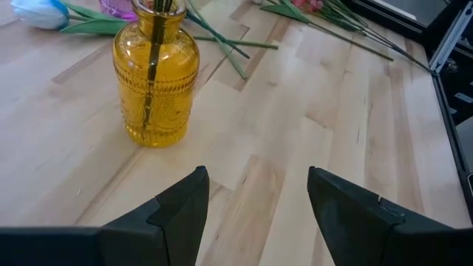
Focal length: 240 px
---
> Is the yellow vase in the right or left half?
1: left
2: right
1
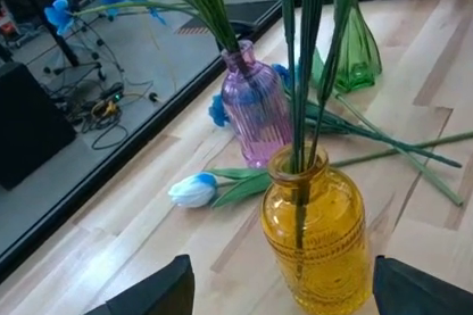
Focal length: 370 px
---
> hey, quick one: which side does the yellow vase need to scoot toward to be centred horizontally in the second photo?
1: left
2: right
1
